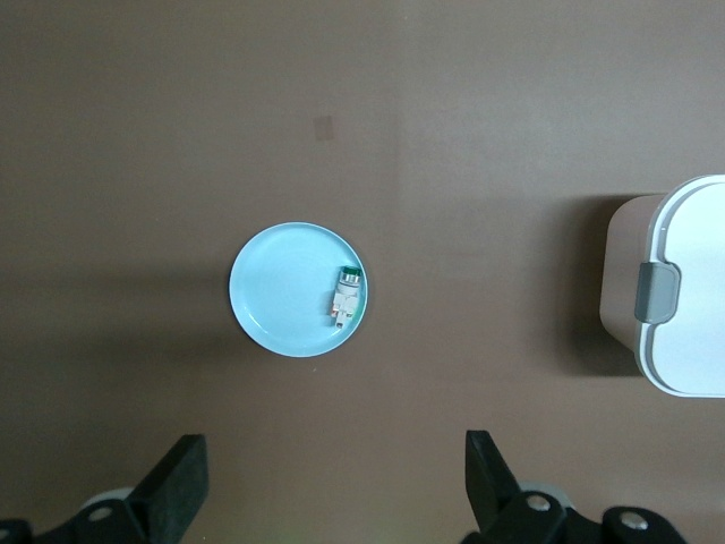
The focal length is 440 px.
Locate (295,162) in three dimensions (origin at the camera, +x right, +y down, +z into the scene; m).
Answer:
(-0.093, -0.149, 0.572)

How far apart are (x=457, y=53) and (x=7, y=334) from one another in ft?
2.362

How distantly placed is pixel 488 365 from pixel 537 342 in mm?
76

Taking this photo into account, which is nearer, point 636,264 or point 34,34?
point 636,264

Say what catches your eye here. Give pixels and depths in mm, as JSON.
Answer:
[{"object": "light blue plate", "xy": [276, 294], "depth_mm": 603}, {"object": "white box", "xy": [691, 329], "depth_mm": 459}]

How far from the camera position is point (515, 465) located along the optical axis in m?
0.657

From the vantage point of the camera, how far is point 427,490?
2.178 ft

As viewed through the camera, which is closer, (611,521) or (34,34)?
(611,521)

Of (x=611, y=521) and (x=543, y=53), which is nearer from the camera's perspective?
(x=611, y=521)

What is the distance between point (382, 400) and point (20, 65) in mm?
643

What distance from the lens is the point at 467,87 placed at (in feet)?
1.824

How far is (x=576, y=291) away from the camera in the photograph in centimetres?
60.8

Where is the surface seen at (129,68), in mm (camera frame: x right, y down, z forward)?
(-299, -262, 548)

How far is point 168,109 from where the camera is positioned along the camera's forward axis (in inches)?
21.97

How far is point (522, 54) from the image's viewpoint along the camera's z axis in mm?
549

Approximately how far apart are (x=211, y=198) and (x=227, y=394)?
0.279 meters

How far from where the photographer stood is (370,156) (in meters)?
0.572

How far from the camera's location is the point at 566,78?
555 mm
